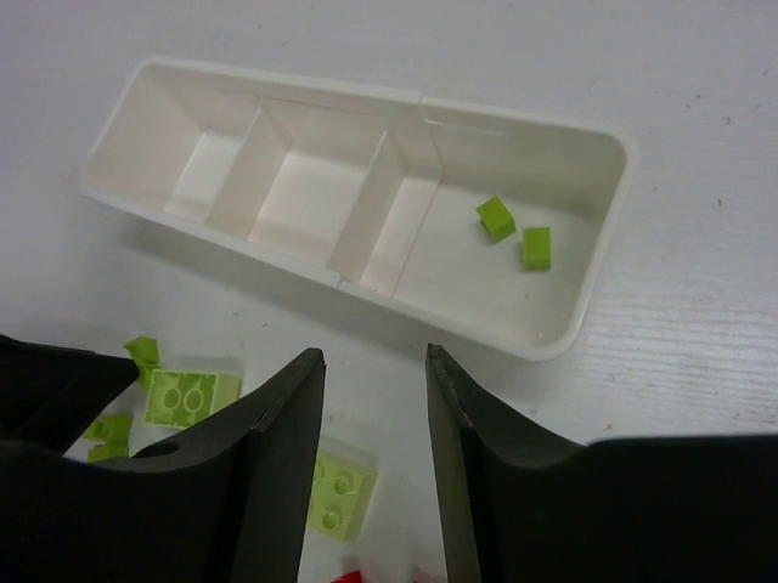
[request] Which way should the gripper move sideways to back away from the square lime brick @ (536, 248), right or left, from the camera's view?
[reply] Left
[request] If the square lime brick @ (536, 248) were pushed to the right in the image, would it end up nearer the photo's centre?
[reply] No
